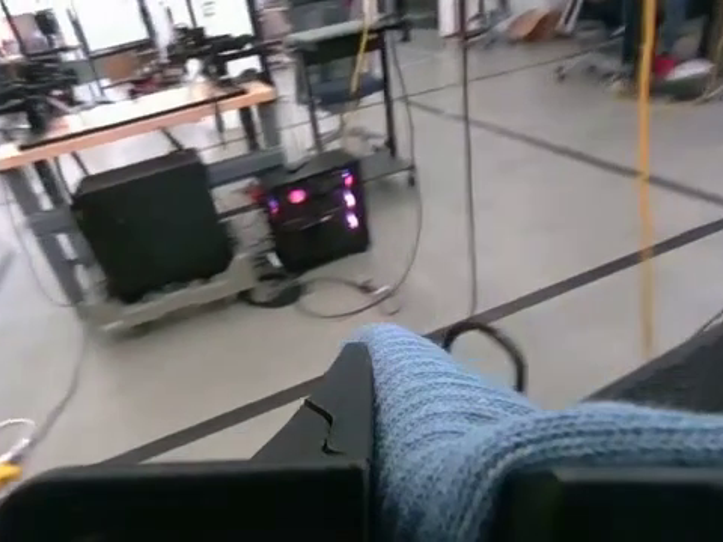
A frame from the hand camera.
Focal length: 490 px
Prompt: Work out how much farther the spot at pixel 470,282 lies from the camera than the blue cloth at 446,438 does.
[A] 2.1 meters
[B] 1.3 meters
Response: A

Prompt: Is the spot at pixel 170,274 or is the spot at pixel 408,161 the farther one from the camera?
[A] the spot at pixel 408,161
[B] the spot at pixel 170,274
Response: A

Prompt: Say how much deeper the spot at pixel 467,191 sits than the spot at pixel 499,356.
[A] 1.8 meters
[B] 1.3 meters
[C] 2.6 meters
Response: B

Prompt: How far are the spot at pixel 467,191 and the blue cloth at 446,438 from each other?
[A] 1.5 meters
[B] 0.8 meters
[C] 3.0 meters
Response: C

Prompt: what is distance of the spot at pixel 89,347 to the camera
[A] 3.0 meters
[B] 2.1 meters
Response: B

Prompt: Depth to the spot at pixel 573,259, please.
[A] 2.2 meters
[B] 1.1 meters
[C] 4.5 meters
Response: A

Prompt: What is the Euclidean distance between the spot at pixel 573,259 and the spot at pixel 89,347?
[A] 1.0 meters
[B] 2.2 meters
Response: B

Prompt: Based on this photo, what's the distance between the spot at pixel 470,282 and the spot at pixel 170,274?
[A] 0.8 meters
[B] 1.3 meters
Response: B

